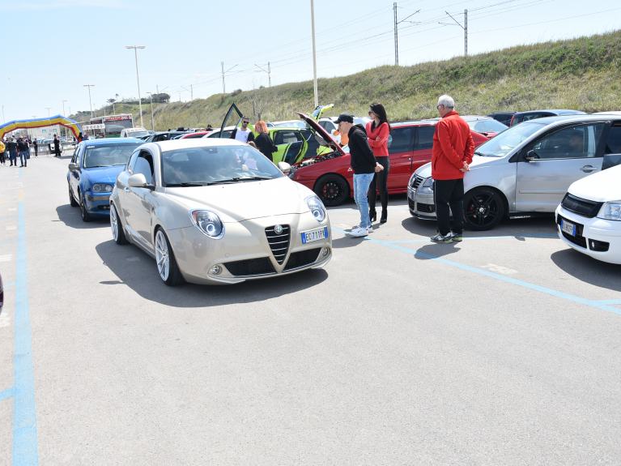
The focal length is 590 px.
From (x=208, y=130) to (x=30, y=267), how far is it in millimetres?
17865

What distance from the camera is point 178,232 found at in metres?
6.06

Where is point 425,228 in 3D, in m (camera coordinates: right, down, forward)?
(1.82, -0.08, 9.36)

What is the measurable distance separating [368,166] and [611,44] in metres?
38.7

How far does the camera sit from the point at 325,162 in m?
11.7

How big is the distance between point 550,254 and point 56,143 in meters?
46.5

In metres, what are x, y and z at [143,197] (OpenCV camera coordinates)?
(-2.05, -0.44, 7.20)

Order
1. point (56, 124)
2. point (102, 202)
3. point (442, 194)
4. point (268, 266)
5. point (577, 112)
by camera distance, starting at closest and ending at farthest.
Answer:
1. point (268, 266)
2. point (442, 194)
3. point (102, 202)
4. point (577, 112)
5. point (56, 124)

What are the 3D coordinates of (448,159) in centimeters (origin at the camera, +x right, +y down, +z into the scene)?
(181, -96, 771)

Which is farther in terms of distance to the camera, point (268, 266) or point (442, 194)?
point (442, 194)

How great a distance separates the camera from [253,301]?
5770mm

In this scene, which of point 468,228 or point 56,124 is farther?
point 56,124

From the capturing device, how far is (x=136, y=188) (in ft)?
24.8

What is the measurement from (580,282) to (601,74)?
37.0m

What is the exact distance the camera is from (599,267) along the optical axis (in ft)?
21.9

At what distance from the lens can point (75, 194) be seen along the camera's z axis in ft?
41.6

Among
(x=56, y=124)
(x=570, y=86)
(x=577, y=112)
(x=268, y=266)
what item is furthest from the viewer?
(x=56, y=124)

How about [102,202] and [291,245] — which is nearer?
[291,245]

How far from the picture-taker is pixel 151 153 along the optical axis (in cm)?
755

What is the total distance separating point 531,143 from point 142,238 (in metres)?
5.64

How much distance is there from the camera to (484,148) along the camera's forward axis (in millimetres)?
9424

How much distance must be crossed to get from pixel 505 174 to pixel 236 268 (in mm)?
4612

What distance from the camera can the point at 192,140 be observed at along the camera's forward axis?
7.67 metres
